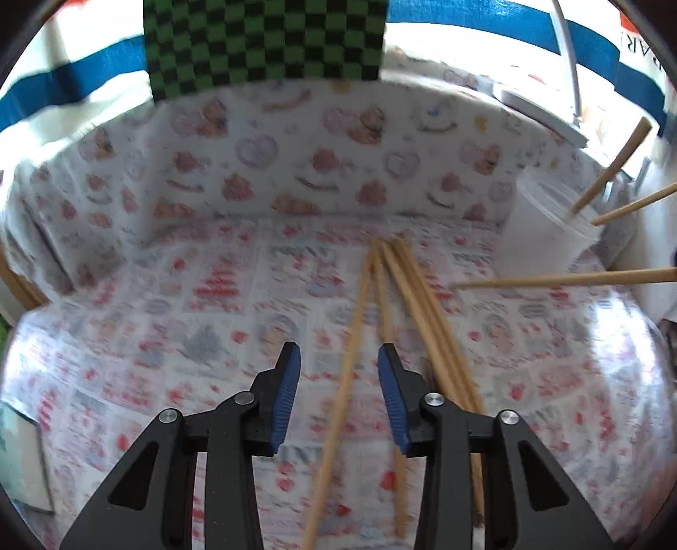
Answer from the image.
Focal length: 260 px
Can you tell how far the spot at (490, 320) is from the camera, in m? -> 0.191 meters.
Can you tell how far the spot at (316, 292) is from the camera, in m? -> 0.202 meters.
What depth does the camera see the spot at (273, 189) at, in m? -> 0.232 meters.
